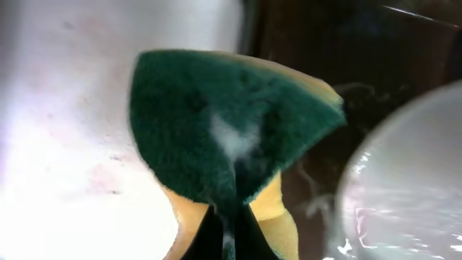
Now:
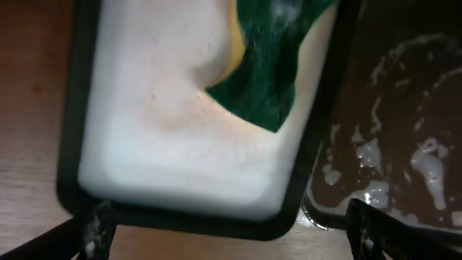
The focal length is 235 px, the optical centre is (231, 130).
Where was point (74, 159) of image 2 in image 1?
out of view
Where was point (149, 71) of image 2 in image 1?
[42, 145]
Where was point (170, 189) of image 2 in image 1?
out of view
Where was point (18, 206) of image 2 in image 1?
out of view
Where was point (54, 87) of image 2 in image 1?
out of view
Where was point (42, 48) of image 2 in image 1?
out of view
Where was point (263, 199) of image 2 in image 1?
out of view
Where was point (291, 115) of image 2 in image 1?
hidden
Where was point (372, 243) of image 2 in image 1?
on the gripper
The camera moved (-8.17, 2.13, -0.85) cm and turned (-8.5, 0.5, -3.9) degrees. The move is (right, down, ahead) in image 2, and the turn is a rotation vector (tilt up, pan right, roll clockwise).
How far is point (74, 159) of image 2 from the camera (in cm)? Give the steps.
In image 1: out of view, so can't triangulate
Estimated depth ≈ 18.0 cm
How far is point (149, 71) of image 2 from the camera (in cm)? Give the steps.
In image 1: (42, 145)
Lens distortion: small
Corrected for the turn = (42, 145) rotated by (8.5, -0.5, 3.9) degrees = (38, 97)
Parallax in x = 38 - 149 = -111 px
Pixels from centre = 38 - 231 = -193 px
Depth = (focal length × move right - pixels from centre × move ahead) / parallax = (235 × (-8.17) - (-193) × (-0.85)) / (-111) = (-1919.95 - 164.05) / (-111) = -2084 / (-111) = 18.8 cm
